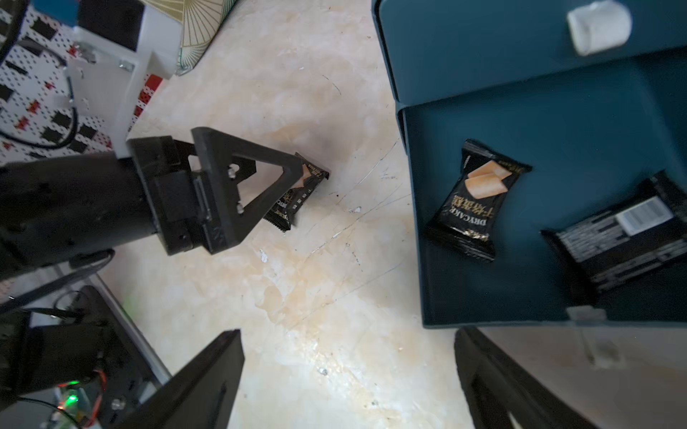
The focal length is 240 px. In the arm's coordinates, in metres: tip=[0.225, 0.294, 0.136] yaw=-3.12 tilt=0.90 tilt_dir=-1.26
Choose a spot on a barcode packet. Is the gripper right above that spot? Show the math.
Barcode packet: pixel (621, 236)
Going straight down, the gripper lands at: (397, 331)
Error right in the image ~ 0.154 m
Error up in the image ~ 0.058 m
Image right, in the arm's axes = (cos(yaw), sin(yaw)) = (cos(-3.12), sin(-3.12)) = (-1.000, -0.022)
Image up, in the arm's axes = (-sin(yaw), cos(yaw)) = (0.022, -1.000)
Move = error right * image right + error up * image up = 0.154 * (-1.000, -0.022) + 0.058 * (0.022, -1.000) = (-0.153, -0.061) m
Goal = tip + move = (0.225, 0.294) + (-0.153, -0.061) = (0.072, 0.233) m
Length of the move = sqrt((-0.153)**2 + (-0.061)**2) = 0.165 m
Lined up (within 0.02 m)? 0.165 >= 0.02, so no
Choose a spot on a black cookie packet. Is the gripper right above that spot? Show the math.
Black cookie packet: pixel (280, 216)
Going straight down, the gripper lands at: (397, 331)
Error right in the image ~ -0.113 m
Error up in the image ~ 0.102 m
Image right, in the arm's axes = (cos(yaw), sin(yaw)) = (cos(-3.12), sin(-3.12)) = (-1.000, -0.022)
Image up, in the arm's axes = (-sin(yaw), cos(yaw)) = (0.022, -1.000)
Move = error right * image right + error up * image up = -0.113 * (-1.000, -0.022) + 0.102 * (0.022, -1.000) = (0.115, -0.100) m
Goal = tip + move = (0.225, 0.294) + (0.115, -0.100) = (0.340, 0.194) m
Length of the move = sqrt(0.115**2 + (-0.100)**2) = 0.152 m
Lined up (within 0.02 m)? 0.152 >= 0.02, so no
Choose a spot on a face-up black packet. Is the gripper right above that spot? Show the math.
Face-up black packet: pixel (461, 224)
Going straight down, the gripper lands at: (397, 331)
Error right in the image ~ 0.060 m
Error up in the image ~ 0.075 m
Image right, in the arm's axes = (cos(yaw), sin(yaw)) = (cos(-3.12), sin(-3.12)) = (-1.000, -0.022)
Image up, in the arm's axes = (-sin(yaw), cos(yaw)) = (0.022, -1.000)
Move = error right * image right + error up * image up = 0.060 * (-1.000, -0.022) + 0.075 * (0.022, -1.000) = (-0.058, -0.076) m
Goal = tip + move = (0.225, 0.294) + (-0.058, -0.076) = (0.167, 0.218) m
Length of the move = sqrt((-0.058)**2 + (-0.076)**2) = 0.096 m
Lined up (within 0.02 m)? 0.096 >= 0.02, so no
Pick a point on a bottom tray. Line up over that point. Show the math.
Bottom tray: pixel (592, 122)
Going straight down, the gripper lands at: (397, 331)
Error right in the image ~ 0.169 m
Error up in the image ~ 0.146 m
Image right, in the arm's axes = (cos(yaw), sin(yaw)) = (cos(-3.12), sin(-3.12)) = (-1.000, -0.022)
Image up, in the arm's axes = (-sin(yaw), cos(yaw)) = (0.022, -1.000)
Move = error right * image right + error up * image up = 0.169 * (-1.000, -0.022) + 0.146 * (0.022, -1.000) = (-0.166, -0.150) m
Goal = tip + move = (0.225, 0.294) + (-0.166, -0.150) = (0.059, 0.144) m
Length of the move = sqrt((-0.166)**2 + (-0.150)**2) = 0.224 m
Lined up to begin with (within 0.02 m)? 0.224 >= 0.02, so no
